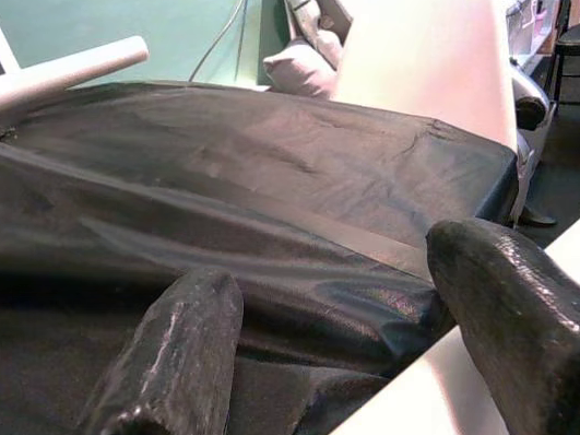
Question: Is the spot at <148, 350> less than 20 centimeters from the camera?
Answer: yes

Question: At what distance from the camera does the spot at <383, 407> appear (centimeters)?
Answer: 8.7

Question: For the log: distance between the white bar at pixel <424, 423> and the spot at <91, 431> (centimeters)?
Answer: 5.7

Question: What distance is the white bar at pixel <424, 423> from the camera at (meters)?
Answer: 0.082

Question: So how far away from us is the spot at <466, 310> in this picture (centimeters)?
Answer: 8.3

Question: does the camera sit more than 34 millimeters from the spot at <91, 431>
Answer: yes

